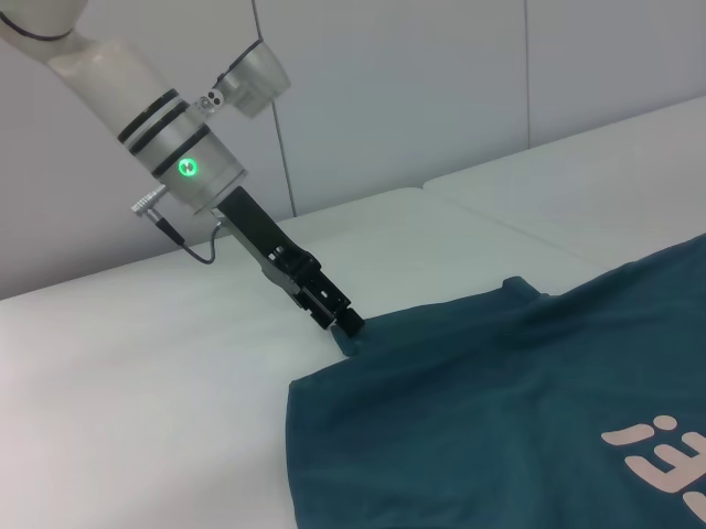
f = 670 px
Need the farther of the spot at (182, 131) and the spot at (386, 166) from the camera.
The spot at (386, 166)
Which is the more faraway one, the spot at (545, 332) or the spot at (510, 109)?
The spot at (510, 109)
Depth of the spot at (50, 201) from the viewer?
793 millimetres
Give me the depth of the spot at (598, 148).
987 millimetres
